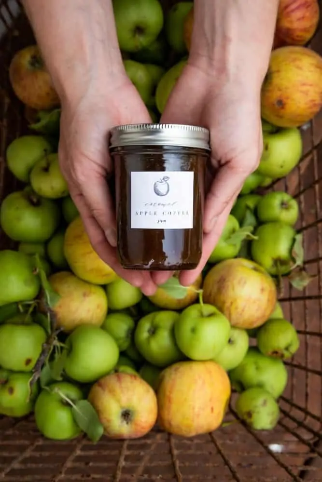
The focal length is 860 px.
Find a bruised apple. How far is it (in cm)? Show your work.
Location: (192, 397)
Edge pixels: (169, 432), (215, 362)
Span in pixels = √((215 − 169)² + (432 − 362)²) = 84 px
True span ≈ 7.5 cm
Distance = focal length × true span / span in pixels = 860 × 7.5 / 84 = 76.8 cm
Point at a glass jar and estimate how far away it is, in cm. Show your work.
Location: (159, 194)
Edge pixels: (159, 124), (159, 270)
Span in pixels = 270 − 124 = 146 px
True span ≈ 10.3 cm
Distance = focal length × true span / span in pixels = 860 × 10.3 / 146 = 60.7 cm
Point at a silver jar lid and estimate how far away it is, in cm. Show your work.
Location: (160, 135)
Edge pixels: (111, 134), (209, 136)
Span in pixels = √((209 − 111)² + (136 − 134)²) = 98 px
True span ≈ 7.0 cm
Distance = focal length × true span / span in pixels = 860 × 7.0 / 98 = 61.4 cm
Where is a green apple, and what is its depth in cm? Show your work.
Location: (57, 411)
Edge pixels: (54, 439), (61, 381)
Span in pixels = √((61 − 54)² + (439 − 381)²) = 58 px
True span ≈ 5.1 cm
Distance = focal length × true span / span in pixels = 860 × 5.1 / 58 = 75.6 cm
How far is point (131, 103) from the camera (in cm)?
68.9
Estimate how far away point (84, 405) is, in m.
0.746
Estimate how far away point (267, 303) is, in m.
0.819
